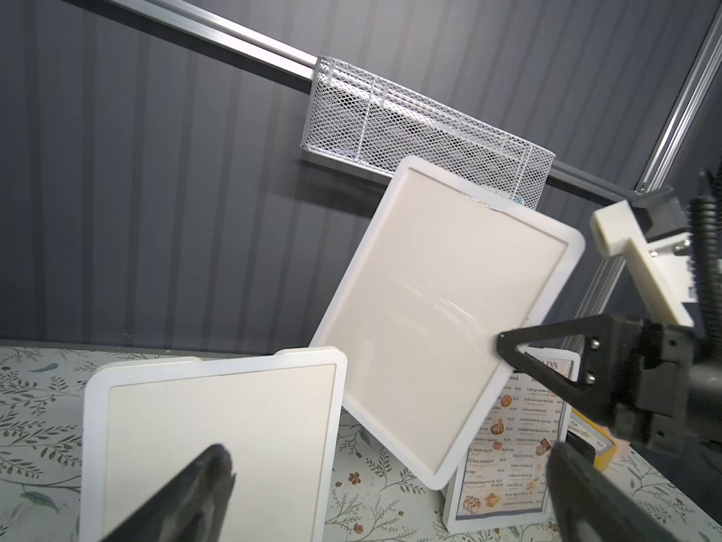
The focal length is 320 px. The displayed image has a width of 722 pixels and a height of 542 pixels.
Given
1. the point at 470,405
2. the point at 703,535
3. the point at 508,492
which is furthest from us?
the point at 703,535

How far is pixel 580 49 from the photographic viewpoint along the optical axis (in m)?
0.58

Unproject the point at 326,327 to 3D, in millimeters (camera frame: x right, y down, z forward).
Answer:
(-36, 58, 359)

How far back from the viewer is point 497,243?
27.4 cm

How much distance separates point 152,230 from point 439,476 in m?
0.50

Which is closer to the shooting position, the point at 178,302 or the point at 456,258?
the point at 456,258

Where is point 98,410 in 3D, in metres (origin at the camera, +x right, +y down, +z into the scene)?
(-0.146, 0.073, 0.194)

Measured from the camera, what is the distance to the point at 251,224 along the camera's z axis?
1.805 feet

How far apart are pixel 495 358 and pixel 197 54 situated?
515 millimetres

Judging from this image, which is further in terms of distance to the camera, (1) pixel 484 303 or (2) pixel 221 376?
(1) pixel 484 303

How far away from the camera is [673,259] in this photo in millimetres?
184

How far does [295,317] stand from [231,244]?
0.17 m

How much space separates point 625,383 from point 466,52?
535 millimetres

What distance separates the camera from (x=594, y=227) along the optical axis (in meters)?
0.21

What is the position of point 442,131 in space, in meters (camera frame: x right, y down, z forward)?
(0.117, -0.185, 0.456)

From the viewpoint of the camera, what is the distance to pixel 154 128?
47.4 cm

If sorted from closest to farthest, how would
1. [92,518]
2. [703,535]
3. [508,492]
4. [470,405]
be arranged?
[92,518] < [470,405] < [508,492] < [703,535]

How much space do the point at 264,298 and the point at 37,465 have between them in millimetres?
321

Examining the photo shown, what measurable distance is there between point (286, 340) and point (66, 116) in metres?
0.43

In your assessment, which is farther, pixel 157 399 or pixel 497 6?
pixel 497 6

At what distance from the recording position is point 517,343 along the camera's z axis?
23.1cm

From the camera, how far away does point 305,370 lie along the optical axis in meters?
0.25

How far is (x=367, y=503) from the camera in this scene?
393 millimetres
